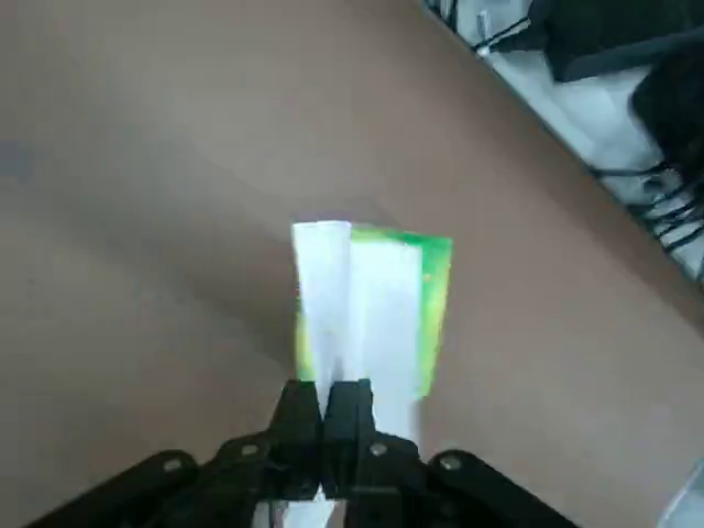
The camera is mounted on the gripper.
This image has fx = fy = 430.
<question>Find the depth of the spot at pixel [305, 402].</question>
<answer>It's about 12.8 centimeters away.</answer>
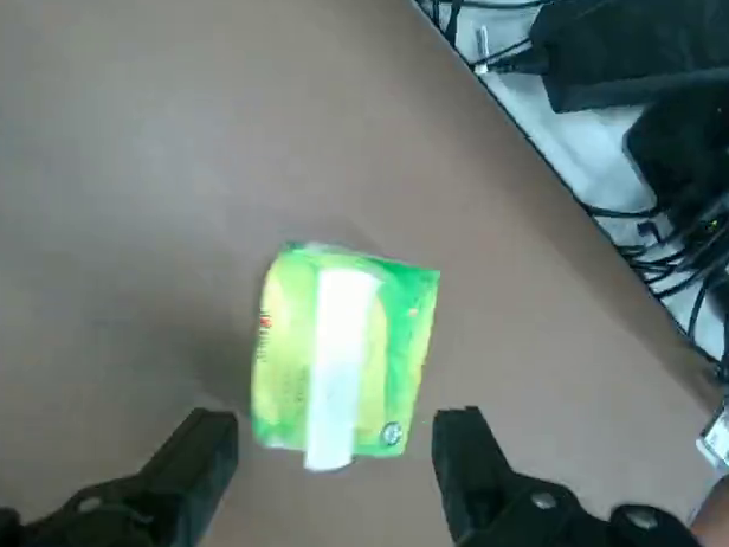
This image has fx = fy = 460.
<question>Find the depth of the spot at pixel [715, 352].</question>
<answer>It's about 47.1 centimeters away.</answer>
